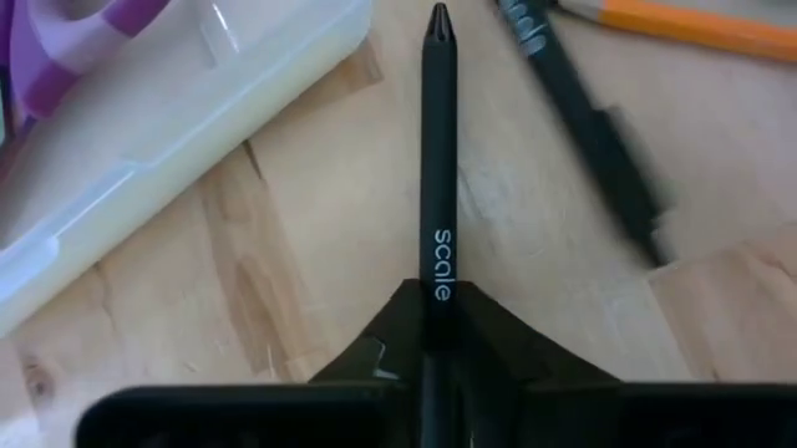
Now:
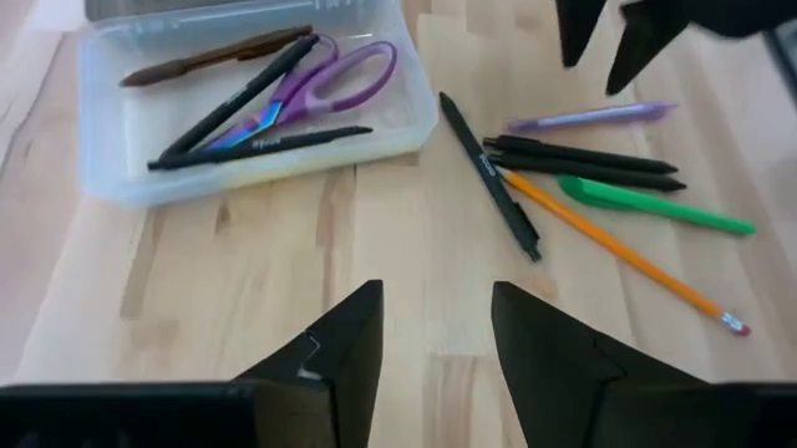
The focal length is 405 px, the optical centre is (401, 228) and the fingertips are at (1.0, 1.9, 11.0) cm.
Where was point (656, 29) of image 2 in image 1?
out of view
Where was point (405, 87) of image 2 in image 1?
out of view
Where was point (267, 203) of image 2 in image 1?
[106, 309]
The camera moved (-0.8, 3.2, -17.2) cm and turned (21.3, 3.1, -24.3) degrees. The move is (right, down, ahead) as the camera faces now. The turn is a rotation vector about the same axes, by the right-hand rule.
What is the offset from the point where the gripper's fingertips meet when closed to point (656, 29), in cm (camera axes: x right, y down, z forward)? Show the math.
Match in image 1: out of view, so can't triangulate
Depth by eye ≈ 22.5 cm
Right of the camera ≈ 14.4 cm
Down from the camera ≈ -11.3 cm
From the fingertips = (right, down, depth) - fingertips = (14.4, -11.3, 22.5) - (1.0, 1.9, 11.0) = (13.4, -13.2, 11.5) cm
Between the fingers? no
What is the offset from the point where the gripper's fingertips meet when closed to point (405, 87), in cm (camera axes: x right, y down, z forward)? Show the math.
Match in image 1: out of view, so can't triangulate
Depth by eye ≈ 28.6 cm
Right of the camera = (x - centre x) * depth / focal length = (405 - 401) * 28.6 / 405 = 0.3 cm
Down from the camera = (y - centre y) * depth / focal length = (87 - 228) * 28.6 / 405 = -10.0 cm
From the fingertips = (right, down, depth) - fingertips = (0.3, -10.0, 28.6) - (1.0, 1.9, 11.0) = (-0.7, -11.9, 17.6) cm
Between the fingers? no
